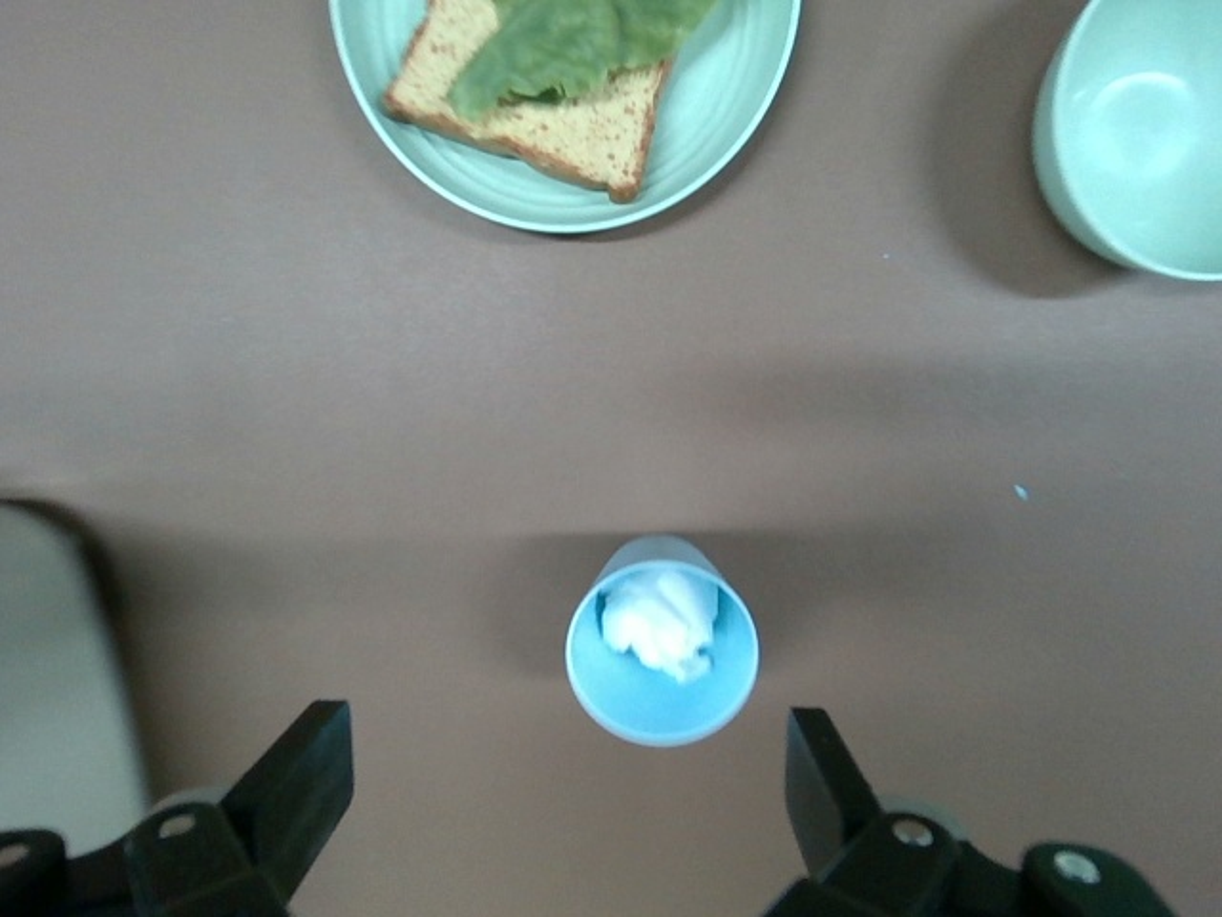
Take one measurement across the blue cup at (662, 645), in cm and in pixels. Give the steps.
True size ≈ 8.6 cm
Opposite edges: (592, 716), (726, 583)
Apparent size = sqrt((726 - 592)^2 + (716 - 583)^2) = 189 px
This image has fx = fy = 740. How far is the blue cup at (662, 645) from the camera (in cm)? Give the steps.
Distance from the camera = focal length * true size / apparent size = 740 * 8.6 / 189 = 33.7 cm
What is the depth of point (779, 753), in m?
0.391
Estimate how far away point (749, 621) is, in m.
0.302
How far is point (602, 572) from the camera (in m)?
0.360
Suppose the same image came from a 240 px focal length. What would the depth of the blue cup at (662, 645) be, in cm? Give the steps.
Distance from the camera = focal length * true size / apparent size = 240 * 8.6 / 189 = 10.9 cm
